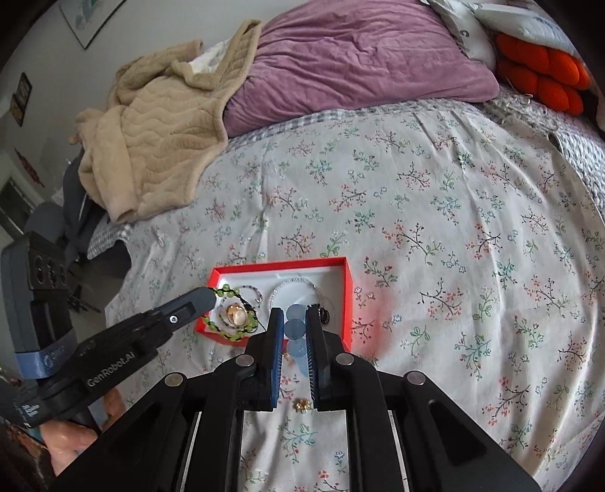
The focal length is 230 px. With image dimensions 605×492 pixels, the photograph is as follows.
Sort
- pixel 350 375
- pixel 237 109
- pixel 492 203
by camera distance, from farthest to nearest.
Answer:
pixel 237 109, pixel 492 203, pixel 350 375

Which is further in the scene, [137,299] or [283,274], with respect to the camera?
[137,299]

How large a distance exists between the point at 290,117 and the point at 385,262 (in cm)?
47.8

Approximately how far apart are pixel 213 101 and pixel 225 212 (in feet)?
1.131

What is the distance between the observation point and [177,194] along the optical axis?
50.1cm

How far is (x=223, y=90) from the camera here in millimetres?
510

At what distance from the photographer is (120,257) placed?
800 mm

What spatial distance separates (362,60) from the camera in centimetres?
41.6

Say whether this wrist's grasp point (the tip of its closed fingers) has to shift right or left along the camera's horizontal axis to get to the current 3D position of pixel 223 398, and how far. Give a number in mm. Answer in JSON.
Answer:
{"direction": "left", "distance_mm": 22}

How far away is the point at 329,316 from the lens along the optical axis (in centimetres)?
23.6

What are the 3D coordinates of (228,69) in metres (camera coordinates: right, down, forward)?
(-0.223, -0.613, 0.561)

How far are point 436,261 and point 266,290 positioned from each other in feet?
0.710

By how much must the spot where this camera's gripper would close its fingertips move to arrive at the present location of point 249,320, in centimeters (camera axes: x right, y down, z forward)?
(-5.6, 4.0, 13.5)

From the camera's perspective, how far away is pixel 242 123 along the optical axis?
0.582m

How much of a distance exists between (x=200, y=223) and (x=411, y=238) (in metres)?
0.419

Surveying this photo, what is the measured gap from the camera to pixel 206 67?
0.582m

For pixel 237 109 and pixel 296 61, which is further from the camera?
pixel 237 109

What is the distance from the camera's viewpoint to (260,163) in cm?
43.8

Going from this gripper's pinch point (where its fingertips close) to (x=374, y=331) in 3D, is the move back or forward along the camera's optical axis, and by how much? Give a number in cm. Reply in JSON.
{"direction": "forward", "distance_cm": 11.1}

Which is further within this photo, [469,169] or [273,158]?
[273,158]

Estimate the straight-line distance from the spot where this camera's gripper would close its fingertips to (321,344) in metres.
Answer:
0.044

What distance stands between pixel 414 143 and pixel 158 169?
699 millimetres

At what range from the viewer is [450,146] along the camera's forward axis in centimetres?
29.8

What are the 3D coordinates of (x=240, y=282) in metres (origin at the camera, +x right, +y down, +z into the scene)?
(-0.074, 0.036, 0.302)

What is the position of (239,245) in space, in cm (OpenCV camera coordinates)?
(-9.5, -1.8, 38.4)

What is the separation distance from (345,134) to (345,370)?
432 mm

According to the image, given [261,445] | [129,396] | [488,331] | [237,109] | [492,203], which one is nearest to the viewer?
[488,331]
